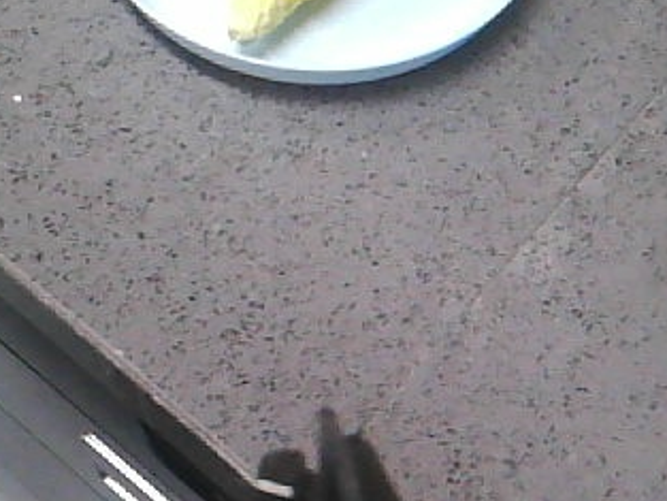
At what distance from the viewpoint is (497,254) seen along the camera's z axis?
368 mm

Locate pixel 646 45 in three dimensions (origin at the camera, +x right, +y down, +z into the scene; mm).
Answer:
(124, -81, 420)

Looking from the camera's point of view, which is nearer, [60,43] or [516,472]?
[516,472]

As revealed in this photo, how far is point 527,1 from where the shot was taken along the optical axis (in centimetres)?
42.7

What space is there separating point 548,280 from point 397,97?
0.09m

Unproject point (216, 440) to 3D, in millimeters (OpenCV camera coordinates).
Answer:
(-37, 60, 330)

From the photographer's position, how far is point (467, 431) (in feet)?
1.10

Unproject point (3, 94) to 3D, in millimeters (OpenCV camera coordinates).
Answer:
(-123, -58, 388)

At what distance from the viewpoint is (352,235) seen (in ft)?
1.21

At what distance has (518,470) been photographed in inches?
13.03

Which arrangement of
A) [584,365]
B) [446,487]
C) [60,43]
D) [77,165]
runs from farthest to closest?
[60,43] → [77,165] → [584,365] → [446,487]

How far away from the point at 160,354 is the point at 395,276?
0.08 meters

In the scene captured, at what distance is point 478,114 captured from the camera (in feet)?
1.30

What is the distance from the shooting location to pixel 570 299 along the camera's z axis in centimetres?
36.2

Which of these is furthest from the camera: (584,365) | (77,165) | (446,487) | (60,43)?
(60,43)

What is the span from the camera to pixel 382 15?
0.41m

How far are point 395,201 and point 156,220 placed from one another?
0.09 meters

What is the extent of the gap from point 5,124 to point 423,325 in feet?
0.55

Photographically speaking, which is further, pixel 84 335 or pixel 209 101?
pixel 209 101

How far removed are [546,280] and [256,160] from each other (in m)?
0.11

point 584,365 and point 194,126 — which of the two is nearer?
point 584,365

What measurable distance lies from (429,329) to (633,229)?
0.09 meters

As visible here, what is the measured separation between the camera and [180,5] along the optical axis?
16.10 inches
